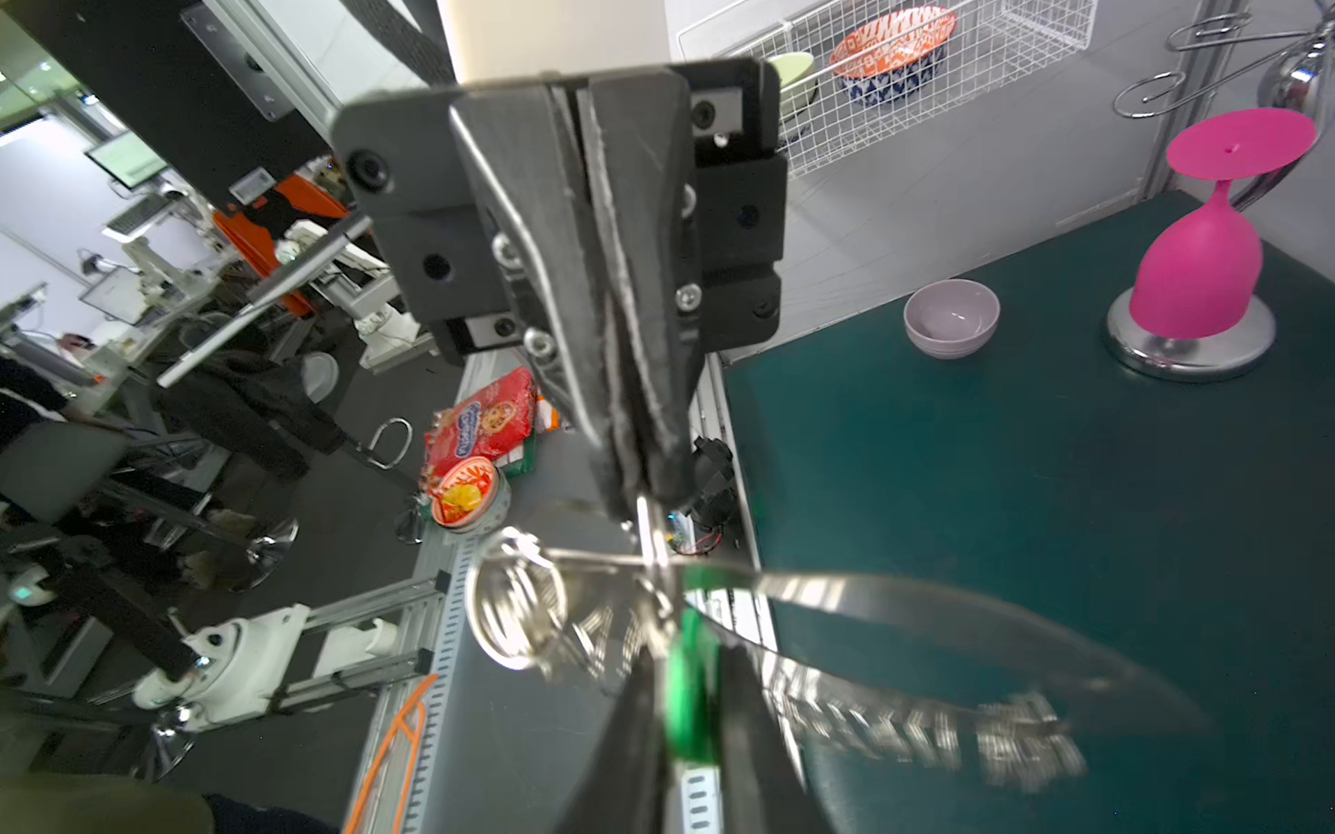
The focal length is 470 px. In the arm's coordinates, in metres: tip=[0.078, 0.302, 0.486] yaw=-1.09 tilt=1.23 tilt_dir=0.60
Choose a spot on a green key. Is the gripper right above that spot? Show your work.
Green key: at (686, 707)
Going straight down, the gripper lands at: (857, 830)
Gap right in the picture ≈ 0.003 m
Gap up in the picture ≈ -0.009 m, after correcting for the viewing angle (in raw pixels, the point is above the landing spot)
Picture right, in the arm's axes = (cos(yaw), sin(yaw)) = (cos(-1.09), sin(-1.09)) = (0.462, -0.887)
Picture up, in the arm's axes = (-sin(yaw), cos(yaw)) = (0.887, 0.462)
Move = gap right * picture right + gap up * picture up = 0.003 * (0.462, -0.887) + (-0.009) * (0.887, 0.462) = (-0.007, -0.007) m
New position = tip + move = (0.078, 0.302) + (-0.007, -0.007) = (0.071, 0.295) m
Distance to move = sqrt((-0.007)^2 + (-0.007)^2) = 0.010 m
Lined up (within 0.02 m)? 0.010 < 0.02, so yes
